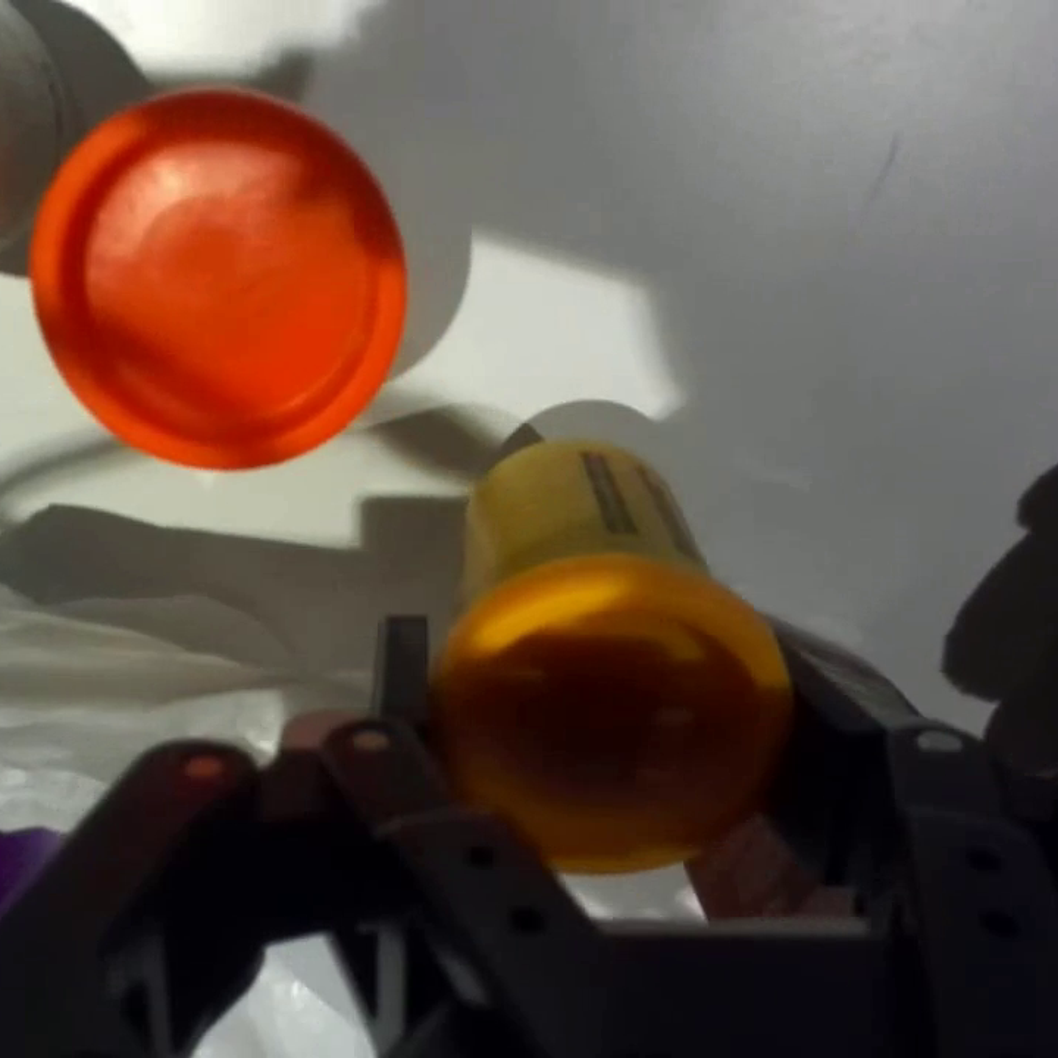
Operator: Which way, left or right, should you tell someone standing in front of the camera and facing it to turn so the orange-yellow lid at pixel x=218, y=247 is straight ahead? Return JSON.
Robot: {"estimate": "right"}
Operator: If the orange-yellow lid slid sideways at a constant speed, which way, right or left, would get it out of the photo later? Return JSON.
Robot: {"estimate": "right"}
